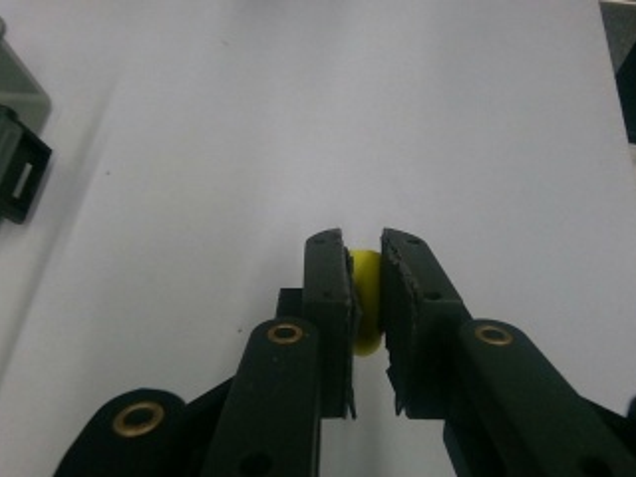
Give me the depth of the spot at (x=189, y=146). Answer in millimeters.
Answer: It's roughly 151 millimeters from the lens.
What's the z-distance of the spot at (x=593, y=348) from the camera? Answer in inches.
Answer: Around 5.0 inches.
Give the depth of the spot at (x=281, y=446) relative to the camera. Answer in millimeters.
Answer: The spot at (x=281, y=446) sits about 47 millimeters away.
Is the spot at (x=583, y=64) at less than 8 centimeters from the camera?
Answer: no
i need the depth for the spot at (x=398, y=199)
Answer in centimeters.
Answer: Maybe 14.5 centimeters.
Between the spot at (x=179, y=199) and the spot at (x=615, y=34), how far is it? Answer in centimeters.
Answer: Roughly 134.7 centimeters.
